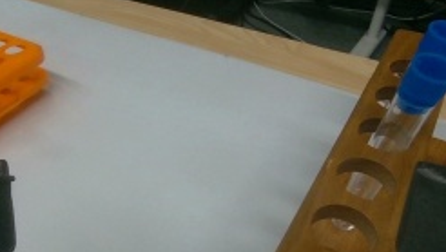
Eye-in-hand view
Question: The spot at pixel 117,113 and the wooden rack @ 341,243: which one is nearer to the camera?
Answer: The wooden rack @ 341,243, I think.

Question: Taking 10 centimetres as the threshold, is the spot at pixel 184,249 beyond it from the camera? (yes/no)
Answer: yes

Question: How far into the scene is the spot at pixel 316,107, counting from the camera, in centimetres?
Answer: Roughly 34.2 centimetres from the viewpoint.

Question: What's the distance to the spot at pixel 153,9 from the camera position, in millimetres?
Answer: 530 millimetres.

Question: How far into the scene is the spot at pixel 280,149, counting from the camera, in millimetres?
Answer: 301 millimetres or so.

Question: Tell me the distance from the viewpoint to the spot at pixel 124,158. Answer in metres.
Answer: It's roughly 0.288 metres from the lens.

